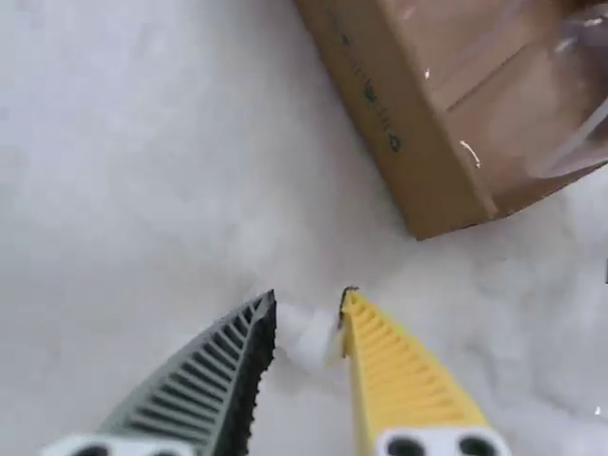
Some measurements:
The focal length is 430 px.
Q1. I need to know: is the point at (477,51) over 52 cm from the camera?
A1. no

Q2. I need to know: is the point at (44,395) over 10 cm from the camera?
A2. yes

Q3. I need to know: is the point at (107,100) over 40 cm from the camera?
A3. no

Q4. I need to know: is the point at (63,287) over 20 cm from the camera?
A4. no

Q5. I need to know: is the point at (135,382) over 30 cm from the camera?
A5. no

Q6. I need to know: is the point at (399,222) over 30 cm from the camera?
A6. no

